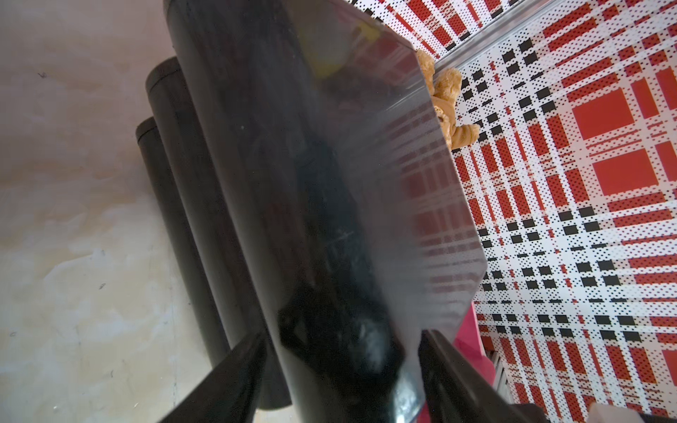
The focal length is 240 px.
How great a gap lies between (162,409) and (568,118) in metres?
0.775

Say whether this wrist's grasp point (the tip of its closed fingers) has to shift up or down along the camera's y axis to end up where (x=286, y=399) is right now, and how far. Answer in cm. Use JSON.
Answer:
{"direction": "down", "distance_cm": 4.6}

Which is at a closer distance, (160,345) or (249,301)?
(249,301)

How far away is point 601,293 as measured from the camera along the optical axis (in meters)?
0.512

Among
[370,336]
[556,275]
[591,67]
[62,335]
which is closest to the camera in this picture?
[370,336]

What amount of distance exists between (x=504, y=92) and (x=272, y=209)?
2.275 ft

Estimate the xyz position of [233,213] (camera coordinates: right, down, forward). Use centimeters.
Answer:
(-4.7, 0.2, 10.5)

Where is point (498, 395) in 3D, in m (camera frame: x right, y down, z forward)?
(0.041, 0.045, 0.062)

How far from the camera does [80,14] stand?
19.8cm

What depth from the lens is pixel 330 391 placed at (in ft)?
0.293

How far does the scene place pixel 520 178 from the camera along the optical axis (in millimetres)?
578

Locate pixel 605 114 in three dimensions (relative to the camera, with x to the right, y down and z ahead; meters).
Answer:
(0.530, -0.177, 0.474)

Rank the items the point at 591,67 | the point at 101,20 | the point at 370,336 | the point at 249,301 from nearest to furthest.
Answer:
the point at 370,336
the point at 249,301
the point at 101,20
the point at 591,67

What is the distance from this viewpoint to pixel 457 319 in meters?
0.139

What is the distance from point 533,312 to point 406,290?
2.302 ft

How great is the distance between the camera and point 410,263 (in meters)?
0.122

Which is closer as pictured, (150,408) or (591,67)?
(150,408)

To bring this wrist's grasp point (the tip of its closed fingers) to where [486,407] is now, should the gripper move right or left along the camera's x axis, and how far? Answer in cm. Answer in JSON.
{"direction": "right", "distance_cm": 3.5}

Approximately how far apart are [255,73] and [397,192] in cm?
8.7

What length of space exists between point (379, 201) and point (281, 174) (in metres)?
0.049

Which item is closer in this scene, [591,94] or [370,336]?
[370,336]

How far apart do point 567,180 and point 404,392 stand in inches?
25.81

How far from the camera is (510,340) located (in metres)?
0.640

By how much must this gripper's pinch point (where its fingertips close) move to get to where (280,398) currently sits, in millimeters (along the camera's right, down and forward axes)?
(-33, 46, 33)

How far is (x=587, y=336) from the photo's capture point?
53.6cm

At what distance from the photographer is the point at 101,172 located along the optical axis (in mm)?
183

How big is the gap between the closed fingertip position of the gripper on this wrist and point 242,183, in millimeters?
73
